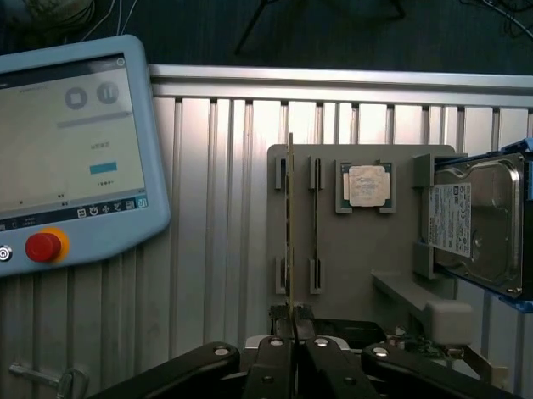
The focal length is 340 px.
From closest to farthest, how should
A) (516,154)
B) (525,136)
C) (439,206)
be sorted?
(516,154)
(439,206)
(525,136)

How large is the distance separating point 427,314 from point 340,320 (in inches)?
4.58

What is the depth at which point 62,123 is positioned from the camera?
0.349 m

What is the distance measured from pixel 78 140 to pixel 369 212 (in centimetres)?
32.1

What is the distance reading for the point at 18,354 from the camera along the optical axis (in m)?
0.379

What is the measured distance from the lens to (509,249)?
0.229 m

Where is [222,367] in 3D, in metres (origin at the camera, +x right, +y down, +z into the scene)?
(-0.013, 0.048, 0.094)

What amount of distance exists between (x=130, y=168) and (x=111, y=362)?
224 mm

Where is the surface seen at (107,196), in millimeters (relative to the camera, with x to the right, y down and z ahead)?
(-165, -3, 345)

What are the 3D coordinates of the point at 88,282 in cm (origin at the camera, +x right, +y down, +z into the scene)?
(-20.3, 9.5, 37.9)

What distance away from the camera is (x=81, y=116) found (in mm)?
349

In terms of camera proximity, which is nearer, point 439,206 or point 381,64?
point 439,206

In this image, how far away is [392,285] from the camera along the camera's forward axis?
1.057ft

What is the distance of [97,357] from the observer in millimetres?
378

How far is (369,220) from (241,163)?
0.155 meters

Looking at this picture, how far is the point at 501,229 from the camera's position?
23.6cm

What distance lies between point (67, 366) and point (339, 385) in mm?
415

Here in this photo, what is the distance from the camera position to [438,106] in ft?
1.234

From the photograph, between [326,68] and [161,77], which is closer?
[161,77]

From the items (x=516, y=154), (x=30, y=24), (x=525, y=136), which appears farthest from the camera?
(x=30, y=24)

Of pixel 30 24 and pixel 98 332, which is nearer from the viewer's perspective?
pixel 98 332

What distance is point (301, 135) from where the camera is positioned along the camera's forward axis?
1.233ft

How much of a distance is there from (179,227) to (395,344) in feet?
0.820
